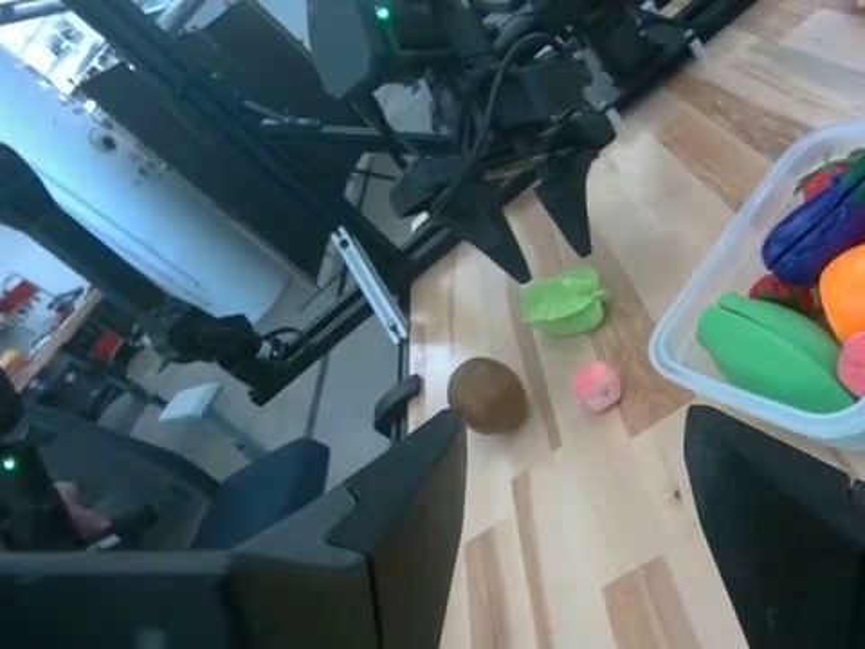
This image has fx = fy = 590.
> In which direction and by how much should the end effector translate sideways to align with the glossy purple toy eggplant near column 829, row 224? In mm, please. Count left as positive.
-134
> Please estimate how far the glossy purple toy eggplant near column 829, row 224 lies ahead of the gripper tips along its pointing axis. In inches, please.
7.0
